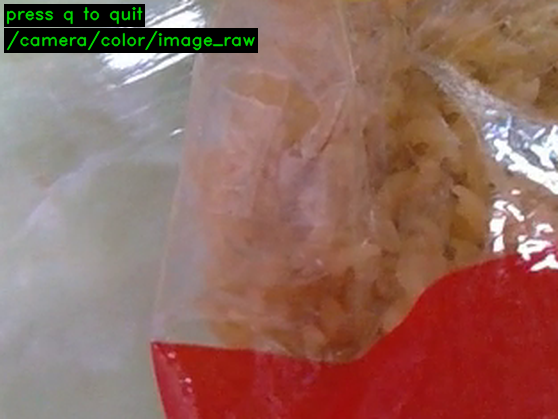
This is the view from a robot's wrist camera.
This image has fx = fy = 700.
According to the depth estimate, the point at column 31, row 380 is 5.6 in from the camera.
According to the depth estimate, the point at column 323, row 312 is 4.9 in from the camera.
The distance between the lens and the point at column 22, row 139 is 6.0 in.
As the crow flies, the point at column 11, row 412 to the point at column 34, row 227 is 1.5 in.
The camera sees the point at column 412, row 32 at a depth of 5.1 in.
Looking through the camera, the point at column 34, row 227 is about 5.9 in away.
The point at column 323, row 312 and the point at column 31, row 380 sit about 2.5 in from each other.
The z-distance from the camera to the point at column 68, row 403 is 5.5 in.
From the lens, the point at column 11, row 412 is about 5.6 in away.
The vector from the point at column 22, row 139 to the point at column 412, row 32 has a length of 3.4 in.
